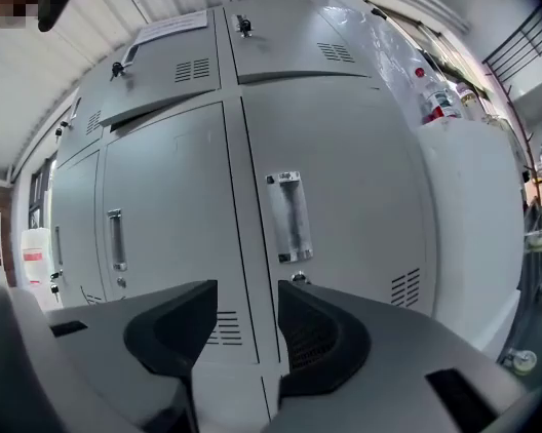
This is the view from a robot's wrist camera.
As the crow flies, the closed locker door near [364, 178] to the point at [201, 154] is 9 inches.
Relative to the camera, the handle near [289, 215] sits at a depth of 8 inches.
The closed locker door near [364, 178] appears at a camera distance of 8 inches.
